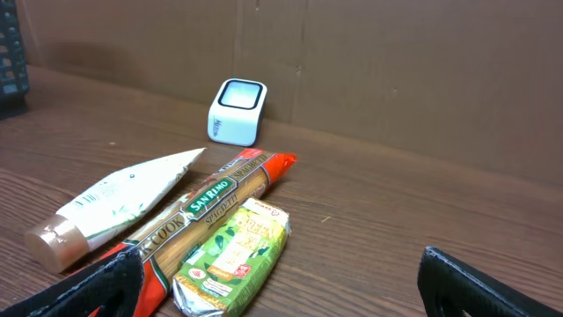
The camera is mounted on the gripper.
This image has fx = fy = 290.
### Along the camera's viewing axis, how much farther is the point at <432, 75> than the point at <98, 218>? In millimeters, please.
That's about 245 mm.

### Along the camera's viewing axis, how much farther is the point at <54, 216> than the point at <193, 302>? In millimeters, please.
That's about 38 mm.

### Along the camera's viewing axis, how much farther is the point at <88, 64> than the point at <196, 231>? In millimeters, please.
That's about 484 mm.

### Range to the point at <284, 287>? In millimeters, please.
The point at <284, 287> sits about 279 mm away.

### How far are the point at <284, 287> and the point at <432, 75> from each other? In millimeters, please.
Roughly 454 mm.

